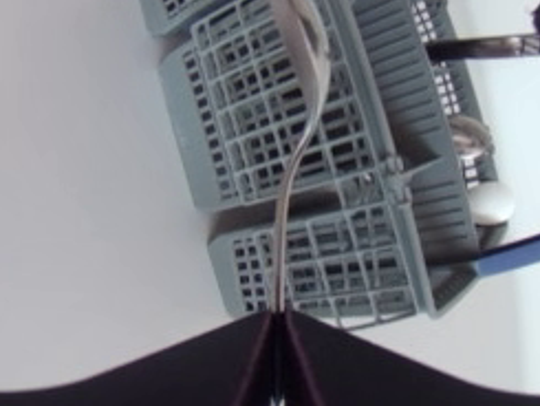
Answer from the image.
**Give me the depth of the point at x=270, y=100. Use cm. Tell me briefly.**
I'd estimate 21.2 centimetres.

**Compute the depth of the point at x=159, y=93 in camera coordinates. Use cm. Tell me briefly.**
Somewhere near 26.1 centimetres.

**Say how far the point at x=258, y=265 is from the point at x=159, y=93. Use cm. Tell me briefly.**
That's roughly 10.6 centimetres.

